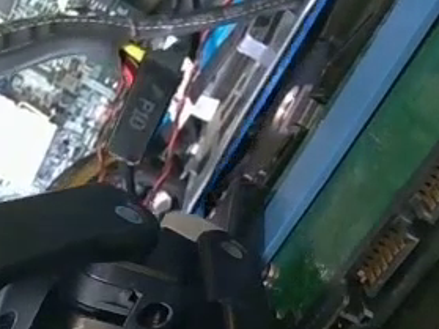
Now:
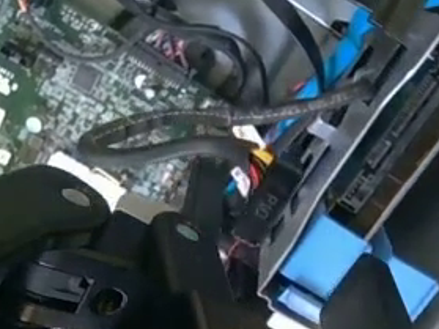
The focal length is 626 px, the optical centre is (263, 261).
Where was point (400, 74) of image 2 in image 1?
out of view
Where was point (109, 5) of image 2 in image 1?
out of view
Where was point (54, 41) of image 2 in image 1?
out of view
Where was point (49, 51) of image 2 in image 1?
out of view
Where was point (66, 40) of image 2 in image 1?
out of view
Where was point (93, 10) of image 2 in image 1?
out of view
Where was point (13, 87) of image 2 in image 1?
out of view
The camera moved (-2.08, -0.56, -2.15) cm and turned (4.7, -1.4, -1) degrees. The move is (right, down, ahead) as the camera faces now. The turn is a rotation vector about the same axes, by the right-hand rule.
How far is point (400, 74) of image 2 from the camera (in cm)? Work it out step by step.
Match in image 1: out of view, so can't triangulate
Depth ≈ 20.3 cm
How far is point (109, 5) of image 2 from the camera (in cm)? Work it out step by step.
Match in image 1: out of view, so can't triangulate
Depth ≈ 32.0 cm
